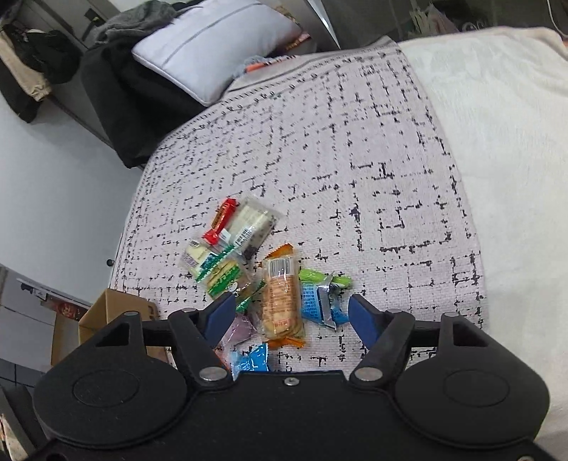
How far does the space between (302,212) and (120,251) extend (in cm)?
44.8

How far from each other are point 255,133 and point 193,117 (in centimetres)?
23.8

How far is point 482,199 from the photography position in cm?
21.1

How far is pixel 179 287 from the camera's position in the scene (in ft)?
1.22

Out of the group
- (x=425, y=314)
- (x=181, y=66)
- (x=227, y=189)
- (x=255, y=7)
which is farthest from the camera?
(x=255, y=7)

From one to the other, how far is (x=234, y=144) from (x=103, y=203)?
1297mm

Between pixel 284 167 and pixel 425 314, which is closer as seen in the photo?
pixel 425 314

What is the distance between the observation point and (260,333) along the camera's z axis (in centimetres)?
26.8

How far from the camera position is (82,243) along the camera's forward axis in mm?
1121

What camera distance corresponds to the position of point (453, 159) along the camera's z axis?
24.0 cm

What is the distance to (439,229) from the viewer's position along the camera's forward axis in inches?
8.80

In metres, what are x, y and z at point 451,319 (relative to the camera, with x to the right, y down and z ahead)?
(0.056, 0.031, 0.078)

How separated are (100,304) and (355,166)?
422 mm

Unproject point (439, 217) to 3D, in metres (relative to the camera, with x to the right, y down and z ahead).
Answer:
(0.142, -0.015, 0.228)

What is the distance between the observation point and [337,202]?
28.3cm

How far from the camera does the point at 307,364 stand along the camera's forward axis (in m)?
0.23

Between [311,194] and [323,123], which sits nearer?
[311,194]

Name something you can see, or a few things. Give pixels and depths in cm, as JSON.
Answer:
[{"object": "blue packet", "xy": [317, 306], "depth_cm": 22.3}, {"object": "grey pillow", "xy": [212, 46], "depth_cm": 48.9}, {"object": "orange cracker pack", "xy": [282, 301], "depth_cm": 24.4}, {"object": "white blanket", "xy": [503, 141], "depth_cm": 21.6}]
